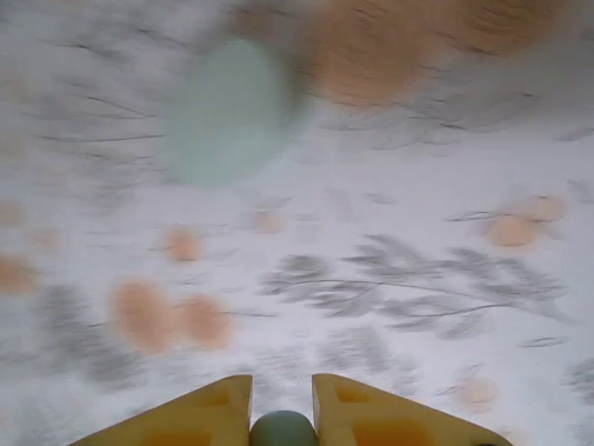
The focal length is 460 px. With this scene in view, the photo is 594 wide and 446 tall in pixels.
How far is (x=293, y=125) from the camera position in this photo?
0.17 meters

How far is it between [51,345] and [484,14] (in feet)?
0.95

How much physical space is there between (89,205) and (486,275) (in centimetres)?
18.9

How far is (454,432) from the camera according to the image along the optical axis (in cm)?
6.8

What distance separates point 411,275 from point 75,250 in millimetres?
181

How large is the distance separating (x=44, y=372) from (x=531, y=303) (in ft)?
0.94

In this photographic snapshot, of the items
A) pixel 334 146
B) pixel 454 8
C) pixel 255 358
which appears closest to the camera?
pixel 454 8

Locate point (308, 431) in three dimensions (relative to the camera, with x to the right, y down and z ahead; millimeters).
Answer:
(2, 39, 86)

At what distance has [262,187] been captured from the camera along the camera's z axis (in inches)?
7.25

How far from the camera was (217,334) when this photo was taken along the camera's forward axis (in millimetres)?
214

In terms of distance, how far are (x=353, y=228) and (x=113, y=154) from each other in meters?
0.12

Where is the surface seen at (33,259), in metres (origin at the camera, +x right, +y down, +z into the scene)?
(-0.158, 0.022, 0.267)

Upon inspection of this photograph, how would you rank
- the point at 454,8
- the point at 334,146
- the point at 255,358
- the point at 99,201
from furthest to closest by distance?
the point at 99,201, the point at 255,358, the point at 334,146, the point at 454,8

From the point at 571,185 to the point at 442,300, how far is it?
0.179ft

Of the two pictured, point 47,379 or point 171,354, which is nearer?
point 171,354

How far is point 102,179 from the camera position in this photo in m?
0.22

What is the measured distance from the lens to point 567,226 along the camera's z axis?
0.461 ft

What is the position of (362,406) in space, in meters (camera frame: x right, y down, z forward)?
(0.011, 0.030, 0.075)

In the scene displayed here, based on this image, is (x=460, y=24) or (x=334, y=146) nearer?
(x=460, y=24)

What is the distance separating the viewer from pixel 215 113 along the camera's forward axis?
156 mm

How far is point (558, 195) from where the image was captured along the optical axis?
0.458 ft

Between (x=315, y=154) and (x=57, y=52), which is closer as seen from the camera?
(x=315, y=154)

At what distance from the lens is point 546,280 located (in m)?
0.15
